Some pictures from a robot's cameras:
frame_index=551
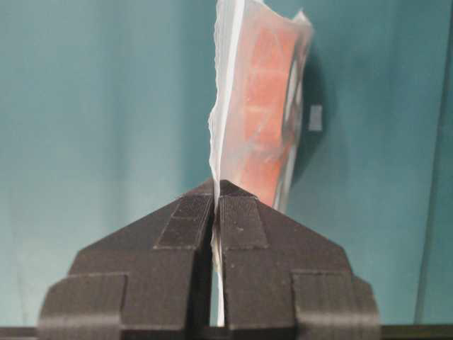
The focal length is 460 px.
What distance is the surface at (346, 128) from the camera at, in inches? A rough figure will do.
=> 13
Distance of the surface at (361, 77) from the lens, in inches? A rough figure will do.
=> 13
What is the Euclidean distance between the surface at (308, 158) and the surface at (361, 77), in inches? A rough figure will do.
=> 3
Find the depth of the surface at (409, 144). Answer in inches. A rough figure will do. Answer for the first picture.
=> 13
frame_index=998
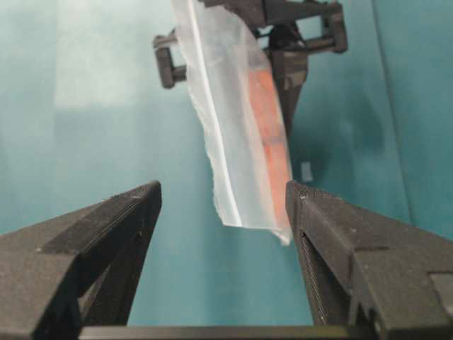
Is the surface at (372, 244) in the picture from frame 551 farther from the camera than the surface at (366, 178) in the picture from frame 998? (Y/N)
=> N
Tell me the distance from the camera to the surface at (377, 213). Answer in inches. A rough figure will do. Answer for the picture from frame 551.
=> 14
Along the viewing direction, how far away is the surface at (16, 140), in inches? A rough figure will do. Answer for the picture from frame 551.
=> 15
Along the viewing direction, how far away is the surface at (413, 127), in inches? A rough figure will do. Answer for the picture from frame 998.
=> 16
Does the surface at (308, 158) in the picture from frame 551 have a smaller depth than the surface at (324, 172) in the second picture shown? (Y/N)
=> Y
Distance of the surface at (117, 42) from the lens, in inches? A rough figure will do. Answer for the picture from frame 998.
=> 18
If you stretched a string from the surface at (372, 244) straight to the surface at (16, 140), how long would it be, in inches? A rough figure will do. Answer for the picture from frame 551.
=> 12
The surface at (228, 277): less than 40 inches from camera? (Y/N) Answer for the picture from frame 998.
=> Y
